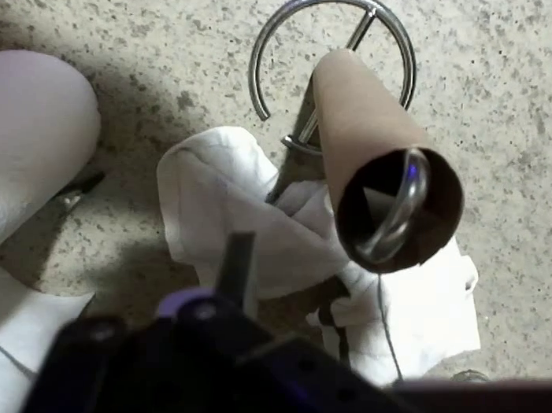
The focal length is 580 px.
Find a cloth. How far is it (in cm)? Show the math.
Location: (401, 324)
Endpoints: (156, 177), (479, 344)
Size in pixels = √((479 - 156)² + (344 - 177)²) = 364 px
Physical size ≈ 33.2 cm
Distance from the camera = focal length × physical size / size in pixels = 580 × 33.2 / 364 = 52.9 cm
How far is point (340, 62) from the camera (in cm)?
40.1
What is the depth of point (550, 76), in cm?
47.0
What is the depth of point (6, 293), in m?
0.50
